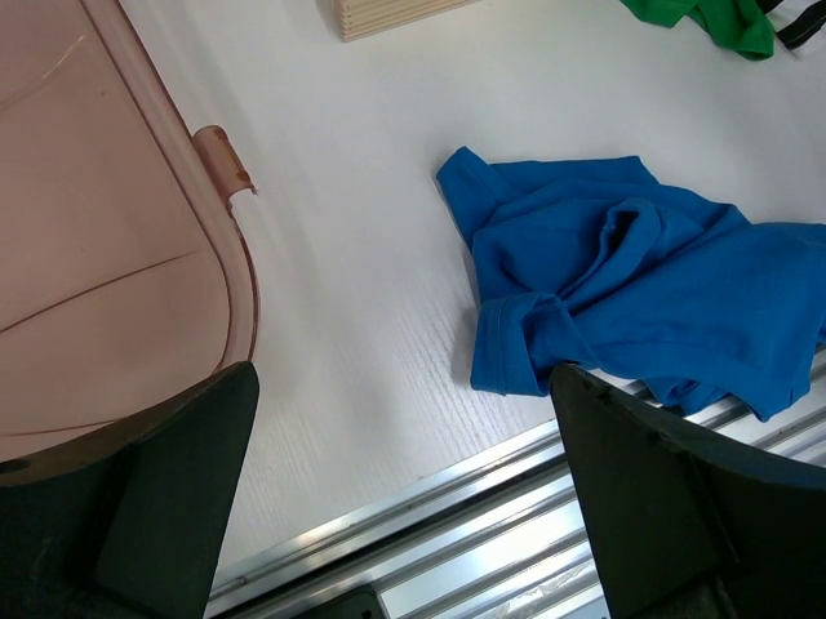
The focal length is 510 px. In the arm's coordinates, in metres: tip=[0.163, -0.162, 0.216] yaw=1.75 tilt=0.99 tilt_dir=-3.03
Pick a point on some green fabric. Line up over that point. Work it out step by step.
Green fabric: at (738, 26)
Going straight down, the gripper lands at: (379, 377)
Error right in the image: about 0.285 m
Error up in the image: about 0.289 m
Image right, in the arm's axes = (cos(yaw), sin(yaw)) = (cos(1.75), sin(1.75)) = (-0.178, 0.984)
Image up, in the arm's axes = (-sin(yaw), cos(yaw)) = (-0.984, -0.178)
Move = error right * image right + error up * image up = 0.285 * (-0.178, 0.984) + 0.289 * (-0.984, -0.178) = (-0.335, 0.229) m
Target = tip + move = (0.163, -0.162) + (-0.335, 0.229) = (-0.172, 0.067) m
Length of the move = sqrt((-0.335)^2 + 0.229^2) = 0.406 m
Lined up before the move (within 0.02 m)? 0.406 >= 0.02, so no
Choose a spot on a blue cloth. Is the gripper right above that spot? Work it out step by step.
Blue cloth: at (612, 270)
Going straight down, the gripper lands at: (379, 377)
Error right in the image: about 0.147 m
Error up in the image: about 0.072 m
Image right, in the arm's axes = (cos(yaw), sin(yaw)) = (cos(1.75), sin(1.75)) = (-0.178, 0.984)
Image up, in the arm's axes = (-sin(yaw), cos(yaw)) = (-0.984, -0.178)
Move = error right * image right + error up * image up = 0.147 * (-0.178, 0.984) + 0.072 * (-0.984, -0.178) = (-0.097, 0.132) m
Target = tip + move = (0.163, -0.162) + (-0.097, 0.132) = (0.066, -0.030) m
Length of the move = sqrt((-0.097)^2 + 0.132^2) = 0.164 m
Lined up (within 0.02 m)? 0.164 >= 0.02, so no
